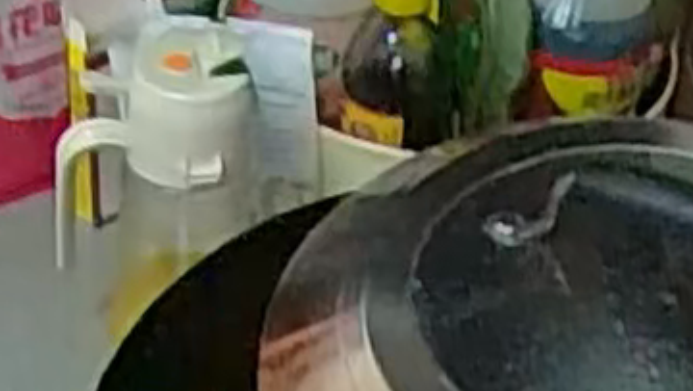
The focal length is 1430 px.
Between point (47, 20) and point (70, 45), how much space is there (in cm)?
4.7

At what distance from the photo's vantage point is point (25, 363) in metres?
0.807

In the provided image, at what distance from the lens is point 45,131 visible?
0.839 meters

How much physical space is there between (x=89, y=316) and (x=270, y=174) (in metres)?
0.128

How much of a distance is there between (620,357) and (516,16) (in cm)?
31.4

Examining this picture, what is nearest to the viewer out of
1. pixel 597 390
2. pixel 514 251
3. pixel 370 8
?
pixel 597 390

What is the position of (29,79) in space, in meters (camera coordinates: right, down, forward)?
(-0.181, -0.066, 0.820)

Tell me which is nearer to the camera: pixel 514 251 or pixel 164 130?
pixel 514 251

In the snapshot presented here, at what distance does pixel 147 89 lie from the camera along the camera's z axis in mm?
673

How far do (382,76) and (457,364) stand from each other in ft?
1.093

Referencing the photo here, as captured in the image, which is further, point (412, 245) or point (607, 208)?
point (412, 245)

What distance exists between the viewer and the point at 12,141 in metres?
0.837

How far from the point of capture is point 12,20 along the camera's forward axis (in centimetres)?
82.1

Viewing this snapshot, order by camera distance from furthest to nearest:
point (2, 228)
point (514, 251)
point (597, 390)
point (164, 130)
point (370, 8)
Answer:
point (2, 228) → point (370, 8) → point (164, 130) → point (514, 251) → point (597, 390)

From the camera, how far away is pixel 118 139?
68.6 centimetres

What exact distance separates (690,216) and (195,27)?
0.377 m

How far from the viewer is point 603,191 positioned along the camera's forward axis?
17.70 inches

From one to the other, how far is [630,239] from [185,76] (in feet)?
0.956

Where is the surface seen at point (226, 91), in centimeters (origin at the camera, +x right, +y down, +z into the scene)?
(-5.6, -4.9, 66.9)

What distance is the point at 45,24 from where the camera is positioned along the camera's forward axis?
0.823m

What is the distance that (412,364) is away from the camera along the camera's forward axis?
18.19 inches

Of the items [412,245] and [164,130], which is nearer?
[412,245]

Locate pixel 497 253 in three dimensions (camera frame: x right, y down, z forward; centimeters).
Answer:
(5.1, 2.0, 48.7)
